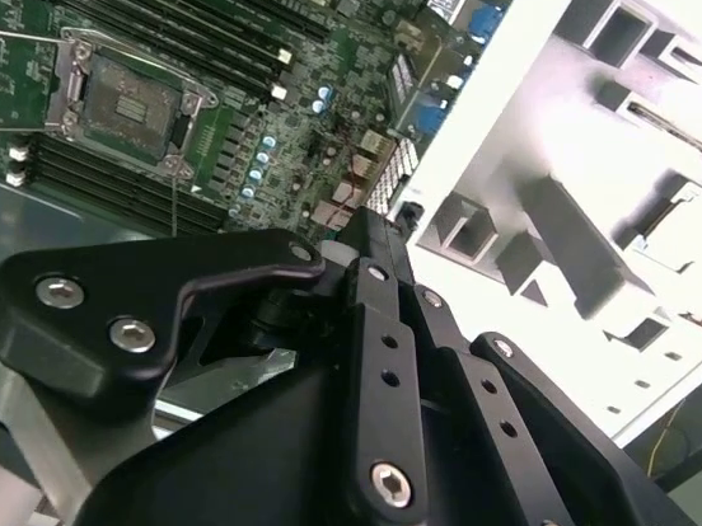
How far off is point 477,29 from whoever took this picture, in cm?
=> about 19.7 cm
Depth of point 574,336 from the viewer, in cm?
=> about 45.0 cm
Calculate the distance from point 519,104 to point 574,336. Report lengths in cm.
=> about 22.0 cm
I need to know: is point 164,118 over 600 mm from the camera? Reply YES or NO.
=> NO
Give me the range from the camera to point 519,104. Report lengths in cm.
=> about 34.1 cm
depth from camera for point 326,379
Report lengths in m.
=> about 0.087 m
